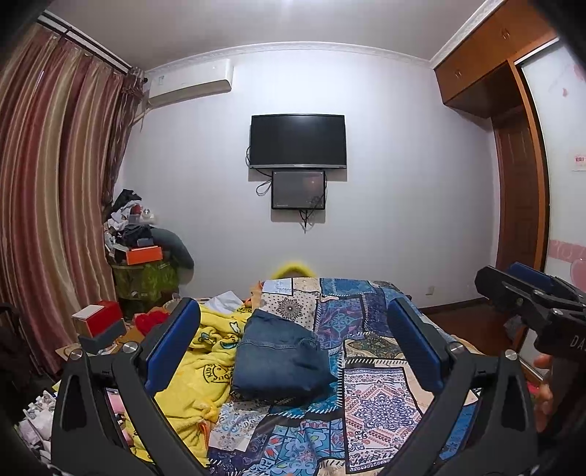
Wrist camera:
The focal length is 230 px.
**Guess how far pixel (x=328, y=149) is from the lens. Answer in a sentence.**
The image puts pixel (x=328, y=149) at a depth of 157 cm.

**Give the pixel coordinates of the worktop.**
I don't see the worktop anywhere in the frame.

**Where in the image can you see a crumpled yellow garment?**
(x=211, y=352)

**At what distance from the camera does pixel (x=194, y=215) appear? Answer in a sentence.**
The camera sees pixel (x=194, y=215) at a depth of 172 cm.

